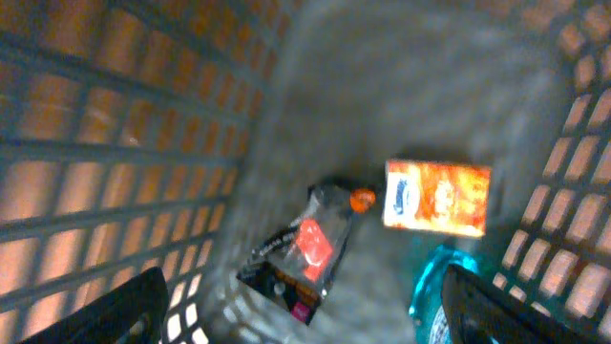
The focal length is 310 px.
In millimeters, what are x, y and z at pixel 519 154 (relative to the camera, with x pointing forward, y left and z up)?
(245, -170, 14)

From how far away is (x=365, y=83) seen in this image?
0.883 feet

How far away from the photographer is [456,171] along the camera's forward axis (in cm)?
23.1

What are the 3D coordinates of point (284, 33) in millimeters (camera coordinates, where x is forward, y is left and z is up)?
(265, 18, 118)

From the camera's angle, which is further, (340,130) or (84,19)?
(340,130)

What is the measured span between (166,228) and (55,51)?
0.444 ft

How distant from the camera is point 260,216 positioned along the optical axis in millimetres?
295

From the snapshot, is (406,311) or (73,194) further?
(406,311)

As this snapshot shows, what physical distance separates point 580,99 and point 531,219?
0.291 feet

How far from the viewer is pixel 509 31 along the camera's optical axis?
23.6 centimetres

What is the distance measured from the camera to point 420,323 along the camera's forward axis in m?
0.25

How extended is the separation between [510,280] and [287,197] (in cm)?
18.5

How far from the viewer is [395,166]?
243 mm

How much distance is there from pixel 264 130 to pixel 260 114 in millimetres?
16

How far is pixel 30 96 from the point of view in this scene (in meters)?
0.12

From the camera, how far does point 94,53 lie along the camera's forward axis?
0.13m

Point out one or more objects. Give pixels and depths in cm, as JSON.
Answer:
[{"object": "black bag", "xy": [301, 250], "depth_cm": 26.0}, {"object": "orange box", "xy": [438, 195], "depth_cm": 23.3}]

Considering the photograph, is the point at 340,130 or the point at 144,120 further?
the point at 340,130
